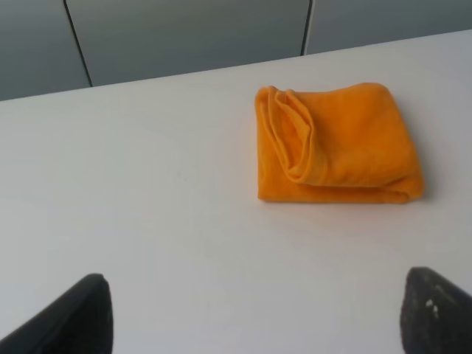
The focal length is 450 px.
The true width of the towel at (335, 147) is 17 centimetres.
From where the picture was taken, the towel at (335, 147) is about 50 centimetres away.
